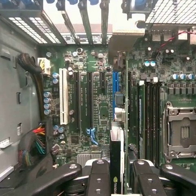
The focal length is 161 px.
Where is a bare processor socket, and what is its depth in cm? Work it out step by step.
Position in the image: (184, 132)
Edges: (184, 107), (185, 157)
Apparent size = √((185 - 184)² + (157 - 107)²) = 50 px
True size ≈ 8.3 cm
Distance = focal length · true size / apparent size = 161 · 8.3 / 50 = 26.7 cm
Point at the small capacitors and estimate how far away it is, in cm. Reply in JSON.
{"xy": [49, 106], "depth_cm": 25.0}
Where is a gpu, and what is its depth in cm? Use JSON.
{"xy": [116, 179], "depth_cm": 11.5}
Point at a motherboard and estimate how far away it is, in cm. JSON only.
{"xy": [103, 106], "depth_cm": 26.1}
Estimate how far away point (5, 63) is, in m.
0.171
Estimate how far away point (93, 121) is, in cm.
26.0
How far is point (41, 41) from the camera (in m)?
0.235
